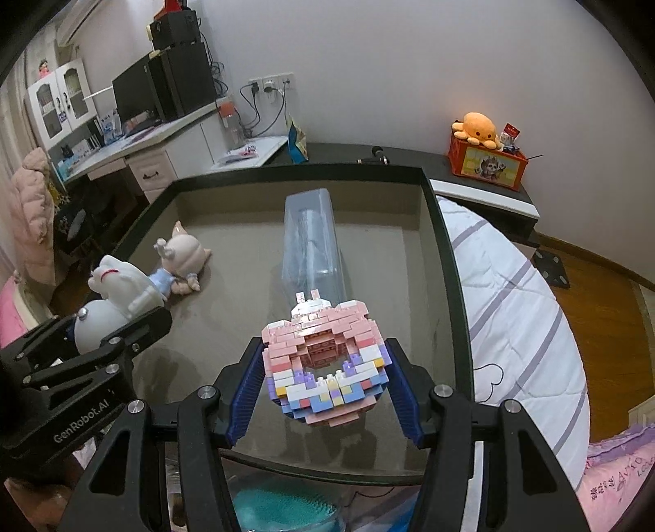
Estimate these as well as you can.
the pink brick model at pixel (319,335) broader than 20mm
yes

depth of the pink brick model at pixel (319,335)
10.3cm

